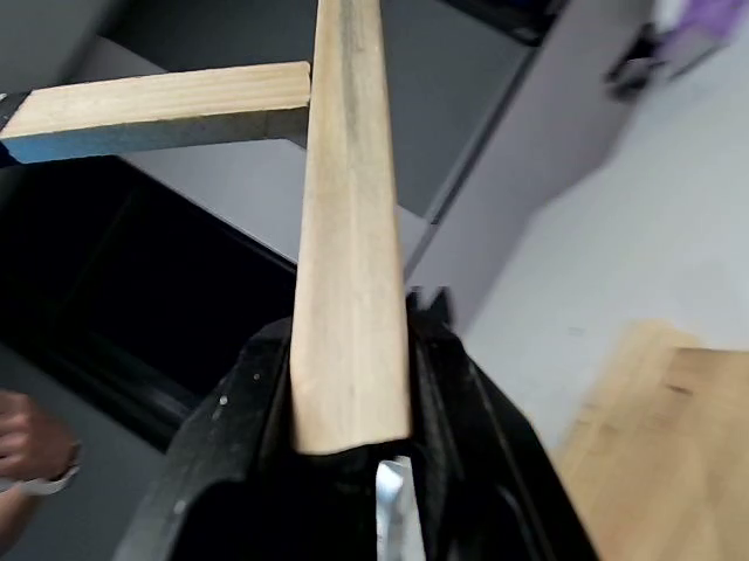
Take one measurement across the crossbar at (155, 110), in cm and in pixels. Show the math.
Actual size: about 2.6 cm
Edge pixels: (152, 75), (159, 148)
Size in pixels = sqrt((159 - 152)^2 + (148 - 75)^2) = 73 px
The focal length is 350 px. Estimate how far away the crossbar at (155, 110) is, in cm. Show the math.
Depth = focal length * actual size / size in pixels = 350 * 2.6 / 73 = 12.5 cm
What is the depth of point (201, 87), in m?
0.117
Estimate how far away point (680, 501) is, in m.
0.203
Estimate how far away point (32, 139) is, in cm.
11.7
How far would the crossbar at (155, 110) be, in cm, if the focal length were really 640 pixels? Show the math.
Depth = focal length * actual size / size in pixels = 640 * 2.6 / 73 = 22.8 cm
